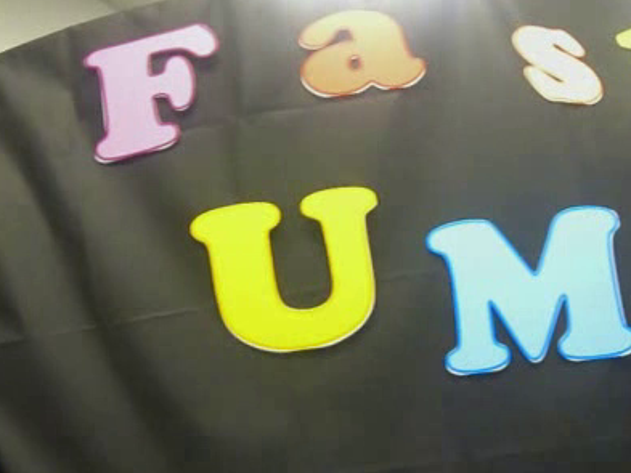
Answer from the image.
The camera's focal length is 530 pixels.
Given 200 cm, is pixel (418,13) nearer the camera than that? Yep
I want to know how far pixel (140,433) is from pixel (484,16). Reply in plain English. They're about 116.8 cm apart.
Using depth, how far is pixel (418,13) from pixel (362,414)? Reply in plain English. Best guess: 92.3 cm.
Estimate the distance that separates pixel (546,295) and pixel (479,74). Reply in plain English. The distance is about 50.0 cm.
I need to know if pixel (140,433) is closer than 200 cm to the camera. Yep
